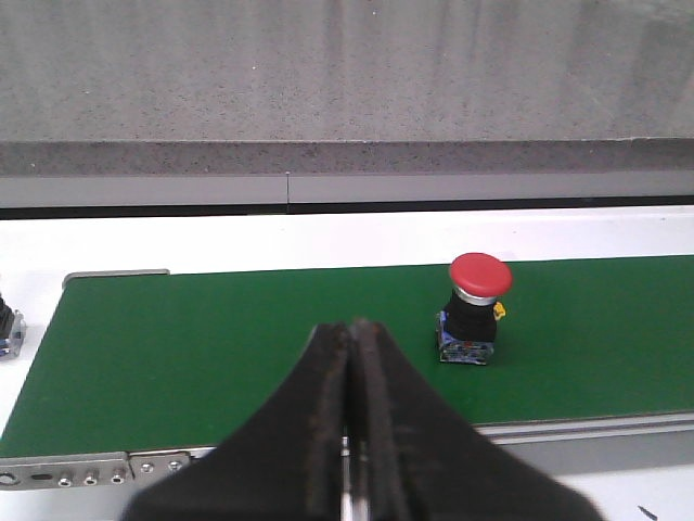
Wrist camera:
Depth estimate for the red button at column 478, row 274, please. (Unit: mm) Number only. Answer: 340
how wide would u say the red button at column 478, row 274 is
(Unit: mm) Number only. Answer: 38
